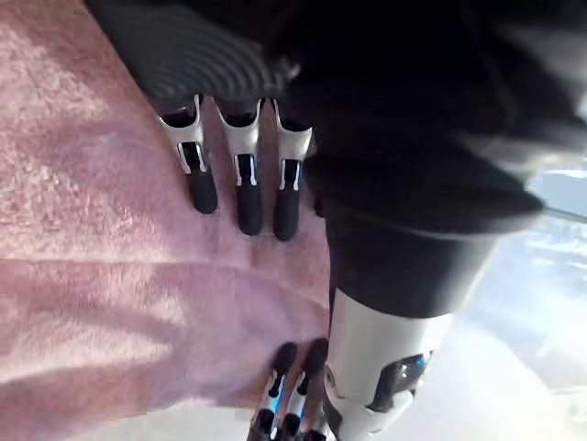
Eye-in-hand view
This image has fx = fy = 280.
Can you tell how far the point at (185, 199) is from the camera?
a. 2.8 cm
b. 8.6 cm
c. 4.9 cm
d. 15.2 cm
d. 15.2 cm
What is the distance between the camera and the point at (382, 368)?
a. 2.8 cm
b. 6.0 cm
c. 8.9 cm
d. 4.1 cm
c. 8.9 cm
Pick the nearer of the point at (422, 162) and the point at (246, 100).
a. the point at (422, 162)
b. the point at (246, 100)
a. the point at (422, 162)
